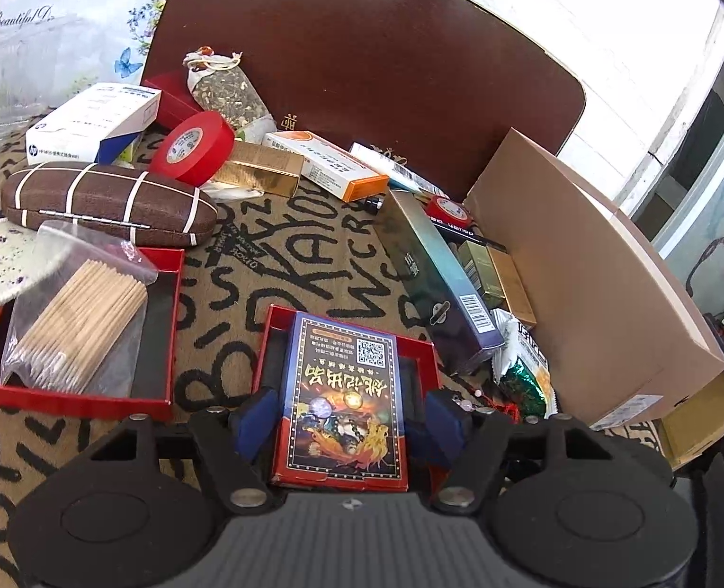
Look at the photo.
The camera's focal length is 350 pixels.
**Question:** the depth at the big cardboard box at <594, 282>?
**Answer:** Maybe 222 millimeters.

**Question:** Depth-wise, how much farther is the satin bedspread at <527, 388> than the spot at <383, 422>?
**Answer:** I'd need a view that shows the satin bedspread, and this one doesn't.

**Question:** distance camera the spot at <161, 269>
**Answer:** The camera is 182 millimeters from the spot at <161, 269>.

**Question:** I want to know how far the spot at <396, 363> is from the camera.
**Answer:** 175 millimeters, roughly.

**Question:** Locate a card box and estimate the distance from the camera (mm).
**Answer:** <344, 400>, 156 millimeters

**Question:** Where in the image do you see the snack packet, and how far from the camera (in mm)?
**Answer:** <522, 367>, 201 millimeters

